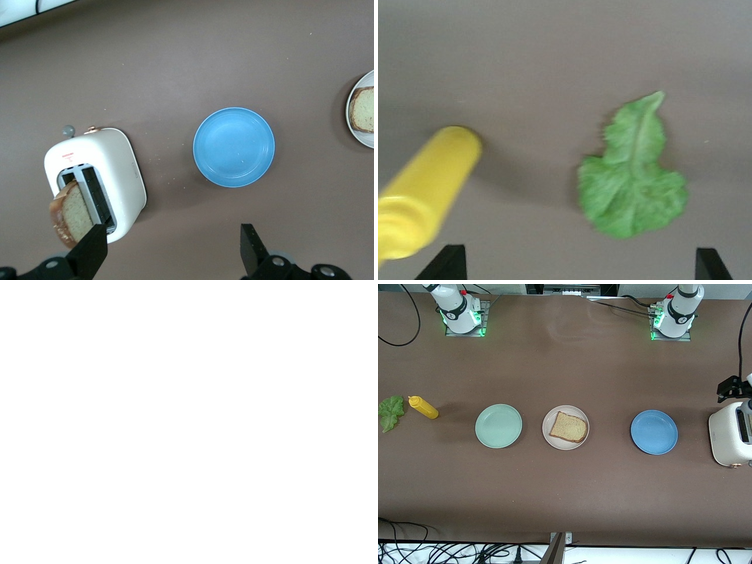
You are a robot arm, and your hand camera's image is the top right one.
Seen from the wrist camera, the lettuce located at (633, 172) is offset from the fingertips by 3.7 centimetres right.
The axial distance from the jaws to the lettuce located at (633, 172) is 24.3 centimetres.
